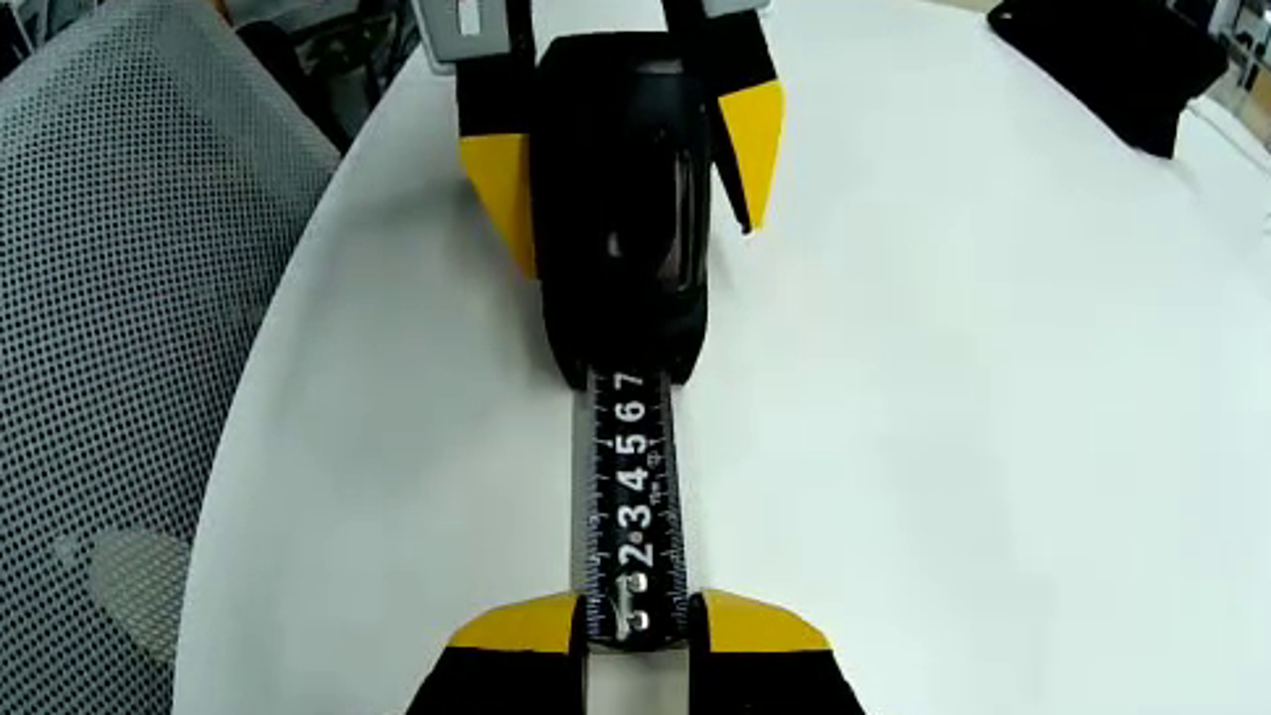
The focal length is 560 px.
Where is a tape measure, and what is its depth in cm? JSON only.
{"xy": [630, 546], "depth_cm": 12.2}
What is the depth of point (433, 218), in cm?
22.1
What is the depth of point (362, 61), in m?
1.27
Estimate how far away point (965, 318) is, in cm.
18.1
